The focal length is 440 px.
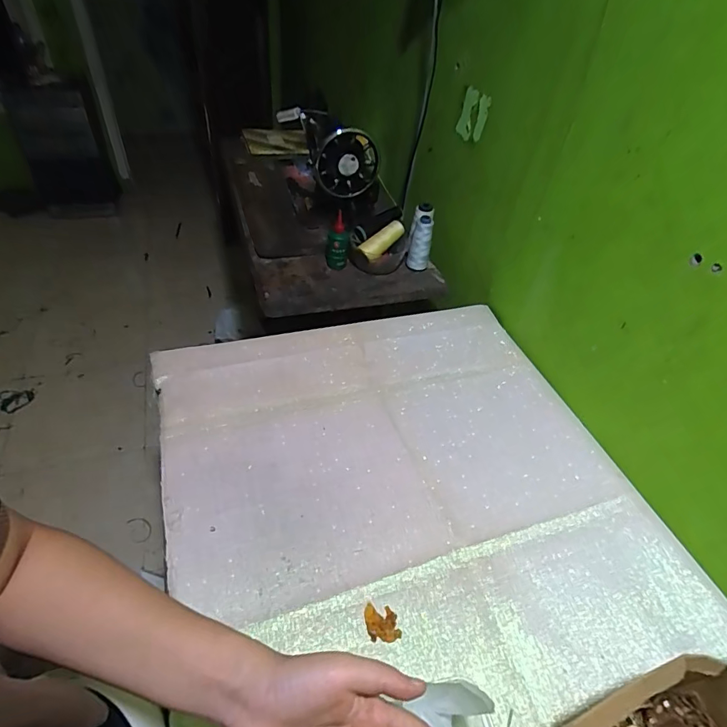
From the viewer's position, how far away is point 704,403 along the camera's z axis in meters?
0.502

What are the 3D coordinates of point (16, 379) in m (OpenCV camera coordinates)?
(-1.202, 0.057, 1.536)

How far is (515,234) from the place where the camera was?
758 millimetres

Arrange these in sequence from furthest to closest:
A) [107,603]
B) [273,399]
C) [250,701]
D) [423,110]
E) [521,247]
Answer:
[423,110] → [521,247] → [273,399] → [107,603] → [250,701]

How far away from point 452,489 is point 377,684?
33.6 cm

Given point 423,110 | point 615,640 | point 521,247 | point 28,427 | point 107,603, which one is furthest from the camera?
point 28,427

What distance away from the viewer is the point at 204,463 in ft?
1.901

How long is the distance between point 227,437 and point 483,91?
0.717 m

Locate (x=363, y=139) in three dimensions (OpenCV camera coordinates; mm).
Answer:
(-1, -425, 840)

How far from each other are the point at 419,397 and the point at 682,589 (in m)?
0.392

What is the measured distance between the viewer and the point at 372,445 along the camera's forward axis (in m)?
0.630

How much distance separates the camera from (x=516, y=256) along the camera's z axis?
29.81 inches

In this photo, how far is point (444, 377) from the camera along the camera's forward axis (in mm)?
727

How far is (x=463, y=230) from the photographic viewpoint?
35.29 inches

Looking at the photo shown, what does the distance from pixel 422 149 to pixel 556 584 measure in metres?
0.834

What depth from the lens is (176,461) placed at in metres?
0.572

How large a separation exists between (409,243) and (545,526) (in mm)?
587

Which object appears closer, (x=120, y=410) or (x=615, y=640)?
(x=615, y=640)

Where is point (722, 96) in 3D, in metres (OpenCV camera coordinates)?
(0.353, -0.262, 0.435)

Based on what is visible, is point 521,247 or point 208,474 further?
point 521,247

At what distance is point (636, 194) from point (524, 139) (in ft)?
0.775

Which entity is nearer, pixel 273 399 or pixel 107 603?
pixel 107 603

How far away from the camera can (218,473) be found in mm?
574
